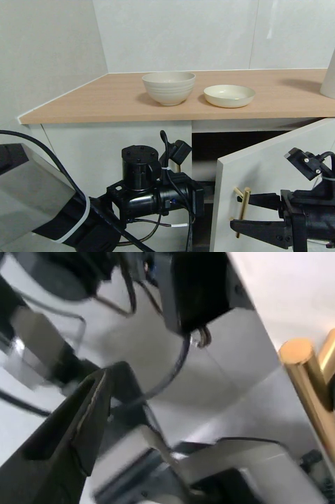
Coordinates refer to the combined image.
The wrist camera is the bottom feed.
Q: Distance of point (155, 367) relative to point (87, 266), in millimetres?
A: 533 mm
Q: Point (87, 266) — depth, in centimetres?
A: 26.8 cm
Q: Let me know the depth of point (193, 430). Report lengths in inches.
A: 40.1 in
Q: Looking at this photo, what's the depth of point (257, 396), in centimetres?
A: 92.3 cm
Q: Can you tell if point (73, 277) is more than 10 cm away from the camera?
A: Yes
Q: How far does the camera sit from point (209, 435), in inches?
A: 39.3 in
